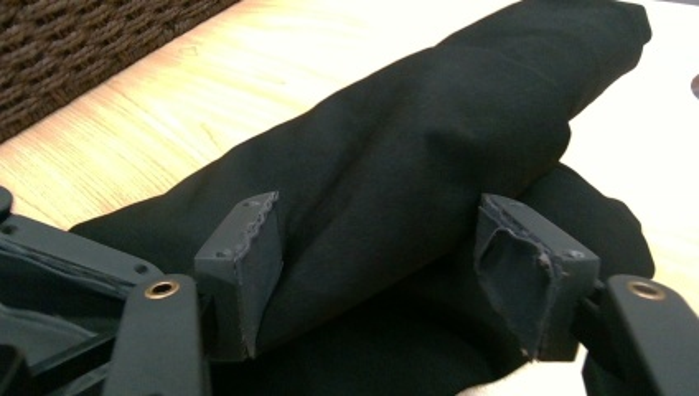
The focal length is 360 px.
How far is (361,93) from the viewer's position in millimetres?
140

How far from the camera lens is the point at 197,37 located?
0.306 meters

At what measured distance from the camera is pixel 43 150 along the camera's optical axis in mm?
248

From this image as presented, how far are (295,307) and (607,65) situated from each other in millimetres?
144

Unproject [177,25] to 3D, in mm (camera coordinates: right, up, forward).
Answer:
(-146, 148, 304)

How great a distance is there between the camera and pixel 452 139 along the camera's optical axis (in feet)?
0.313

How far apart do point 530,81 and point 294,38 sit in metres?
0.220

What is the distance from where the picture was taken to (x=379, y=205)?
96 millimetres

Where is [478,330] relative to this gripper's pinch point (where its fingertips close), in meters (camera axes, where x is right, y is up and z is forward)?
(0.034, -0.035, 0.005)

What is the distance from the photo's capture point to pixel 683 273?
0.144 metres

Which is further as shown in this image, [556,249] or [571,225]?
[571,225]

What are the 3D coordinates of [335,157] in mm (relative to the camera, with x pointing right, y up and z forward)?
(-4, 15, 128)

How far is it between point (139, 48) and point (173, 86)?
59mm

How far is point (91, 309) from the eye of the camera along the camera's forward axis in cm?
7.5

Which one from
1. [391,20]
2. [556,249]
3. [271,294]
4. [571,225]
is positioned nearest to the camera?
[556,249]

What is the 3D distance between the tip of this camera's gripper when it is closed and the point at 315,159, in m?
0.037

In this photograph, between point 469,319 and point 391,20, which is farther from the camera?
point 391,20

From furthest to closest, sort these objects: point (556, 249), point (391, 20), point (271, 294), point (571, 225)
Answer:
point (391, 20), point (571, 225), point (271, 294), point (556, 249)

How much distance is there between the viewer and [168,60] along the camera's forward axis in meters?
0.292

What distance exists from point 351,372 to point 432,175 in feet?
0.234

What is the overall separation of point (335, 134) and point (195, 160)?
0.126 meters

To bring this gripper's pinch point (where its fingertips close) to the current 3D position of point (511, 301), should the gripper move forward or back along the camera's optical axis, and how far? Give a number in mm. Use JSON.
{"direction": "back", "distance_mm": 31}

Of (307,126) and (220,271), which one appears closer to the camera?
(220,271)

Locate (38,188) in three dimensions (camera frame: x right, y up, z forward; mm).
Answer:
(-198, 6, 227)

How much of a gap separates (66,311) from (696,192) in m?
0.238

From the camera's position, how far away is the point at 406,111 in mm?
104

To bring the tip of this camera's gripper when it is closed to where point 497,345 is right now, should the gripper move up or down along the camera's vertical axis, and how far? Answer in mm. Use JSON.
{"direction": "down", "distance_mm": 39}
